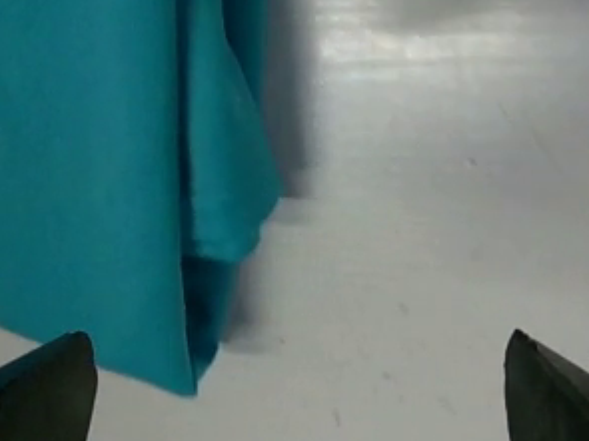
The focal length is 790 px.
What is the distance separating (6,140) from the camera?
0.217 meters

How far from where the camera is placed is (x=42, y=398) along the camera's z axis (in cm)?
12.2

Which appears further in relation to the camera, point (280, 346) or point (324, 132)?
point (280, 346)

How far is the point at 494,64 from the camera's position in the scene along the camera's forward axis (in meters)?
0.180

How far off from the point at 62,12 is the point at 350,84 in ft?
0.231

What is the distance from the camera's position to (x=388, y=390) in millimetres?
257

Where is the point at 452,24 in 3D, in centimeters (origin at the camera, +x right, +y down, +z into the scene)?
(3.6, -4.4, 17.9)

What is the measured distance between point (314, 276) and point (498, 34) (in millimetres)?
97

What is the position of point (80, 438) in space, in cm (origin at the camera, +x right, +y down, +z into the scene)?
(-3.8, 3.9, 14.0)

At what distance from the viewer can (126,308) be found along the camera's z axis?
238 mm

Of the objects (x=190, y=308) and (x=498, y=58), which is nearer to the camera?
(x=498, y=58)

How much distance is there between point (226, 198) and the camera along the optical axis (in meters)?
0.207

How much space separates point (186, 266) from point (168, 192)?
0.116 feet

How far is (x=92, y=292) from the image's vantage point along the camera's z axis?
24.0 centimetres

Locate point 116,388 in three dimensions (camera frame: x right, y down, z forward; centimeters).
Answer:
(-7.4, 7.0, 32.6)

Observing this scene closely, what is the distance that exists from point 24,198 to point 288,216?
0.249 feet

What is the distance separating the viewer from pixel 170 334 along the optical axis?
0.237 m

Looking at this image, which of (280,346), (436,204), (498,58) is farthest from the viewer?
(280,346)

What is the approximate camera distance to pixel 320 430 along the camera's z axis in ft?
0.933

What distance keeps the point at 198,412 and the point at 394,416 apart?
3.41 inches

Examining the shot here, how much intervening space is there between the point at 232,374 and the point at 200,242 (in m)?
0.087

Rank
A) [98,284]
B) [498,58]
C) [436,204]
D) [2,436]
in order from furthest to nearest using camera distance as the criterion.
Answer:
[98,284] > [436,204] > [498,58] > [2,436]

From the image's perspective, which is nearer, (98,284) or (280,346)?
(98,284)
